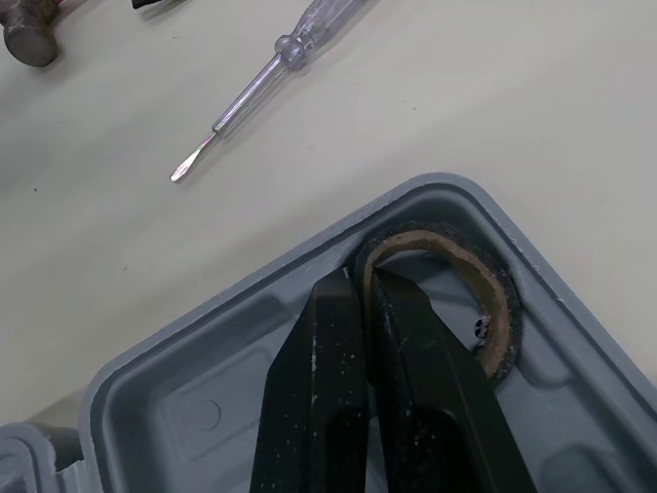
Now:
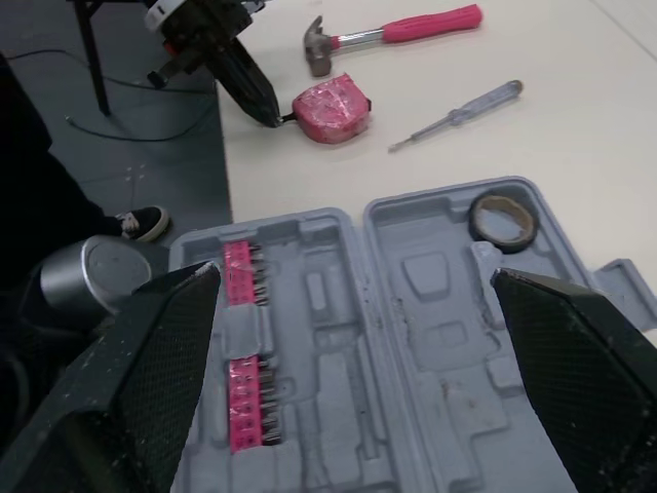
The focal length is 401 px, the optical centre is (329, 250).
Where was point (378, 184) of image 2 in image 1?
[162, 272]
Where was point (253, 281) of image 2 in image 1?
out of view
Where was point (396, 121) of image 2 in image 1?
[186, 106]
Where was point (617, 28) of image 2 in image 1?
out of view
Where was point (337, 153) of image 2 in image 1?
[82, 222]
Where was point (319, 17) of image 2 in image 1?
out of view
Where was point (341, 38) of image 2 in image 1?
out of view
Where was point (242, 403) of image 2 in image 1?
out of view
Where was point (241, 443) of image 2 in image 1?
out of view
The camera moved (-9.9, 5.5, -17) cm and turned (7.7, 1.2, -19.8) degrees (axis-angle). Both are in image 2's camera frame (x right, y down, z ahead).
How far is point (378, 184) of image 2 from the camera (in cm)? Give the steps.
Same point in image 1: (162, 272)
Lens distortion: small
Without the rotation = (162, 272) rotated by (-7.7, -1.2, 19.8) degrees = (144, 265)
Disparity in x = 144 - 378 = -234 px
Pixels from centre = 144 - 329 = -185 px
Depth = (focal length · move right - pixels from centre · move ahead) / disparity = (401 · (-9.9) - (-185) · (-17)) / (-234) = (-3969.9 - 3145) / (-234) = -7114.9 / (-234) = 30.4 cm
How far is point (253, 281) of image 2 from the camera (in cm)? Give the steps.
Same point in image 1: out of view, so can't triangulate
Depth by eye ≈ 25.0 cm
